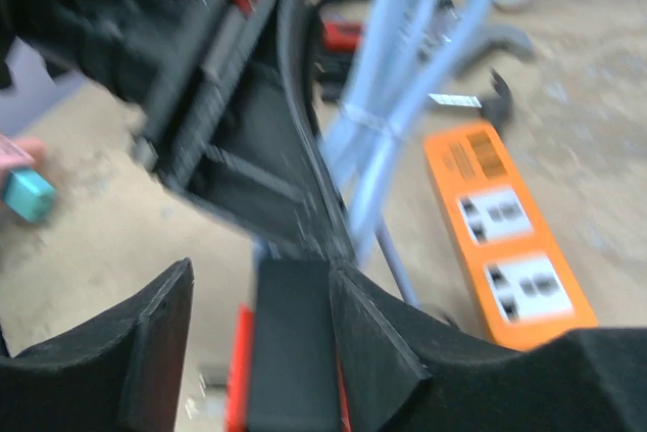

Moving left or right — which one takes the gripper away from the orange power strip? left
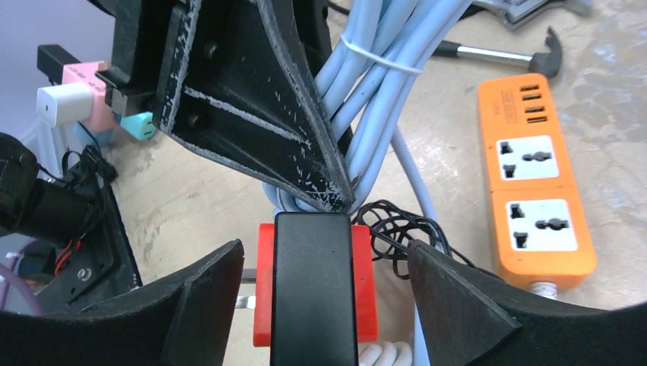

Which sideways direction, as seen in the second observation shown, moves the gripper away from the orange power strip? left
